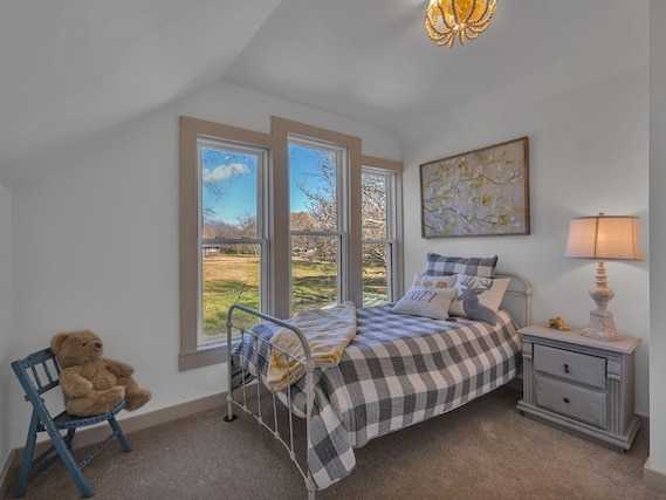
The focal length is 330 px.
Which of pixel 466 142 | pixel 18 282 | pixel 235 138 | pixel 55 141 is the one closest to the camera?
pixel 55 141

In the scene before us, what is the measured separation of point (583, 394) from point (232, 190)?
2.88 meters

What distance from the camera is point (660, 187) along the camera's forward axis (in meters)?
1.68

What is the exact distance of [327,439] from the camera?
58.6 inches

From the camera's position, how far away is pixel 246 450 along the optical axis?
6.66 ft

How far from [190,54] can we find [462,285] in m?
2.53

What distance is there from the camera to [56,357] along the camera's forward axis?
6.14ft

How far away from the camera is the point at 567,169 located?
2.61 metres

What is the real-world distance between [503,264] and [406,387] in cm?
176

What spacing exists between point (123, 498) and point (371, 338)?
59.1 inches

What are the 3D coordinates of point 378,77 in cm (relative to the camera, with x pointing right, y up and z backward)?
(38, 142, -277)

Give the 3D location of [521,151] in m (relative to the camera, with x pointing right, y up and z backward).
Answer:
(1.58, 0.83, -2.83)

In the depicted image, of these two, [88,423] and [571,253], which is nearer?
[88,423]

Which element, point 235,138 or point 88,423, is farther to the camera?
point 235,138

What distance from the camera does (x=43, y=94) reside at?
3.59 feet

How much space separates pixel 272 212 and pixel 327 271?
34.3 inches

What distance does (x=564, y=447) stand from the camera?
2.05 metres

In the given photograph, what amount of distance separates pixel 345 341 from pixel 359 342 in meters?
0.13

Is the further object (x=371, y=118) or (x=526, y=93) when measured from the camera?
(x=371, y=118)

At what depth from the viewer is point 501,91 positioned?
294cm

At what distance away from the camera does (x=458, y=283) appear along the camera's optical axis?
9.55 ft

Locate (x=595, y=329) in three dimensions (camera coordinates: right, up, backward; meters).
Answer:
(1.71, -0.52, -2.21)

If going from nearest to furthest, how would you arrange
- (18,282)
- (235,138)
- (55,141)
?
1. (55,141)
2. (18,282)
3. (235,138)
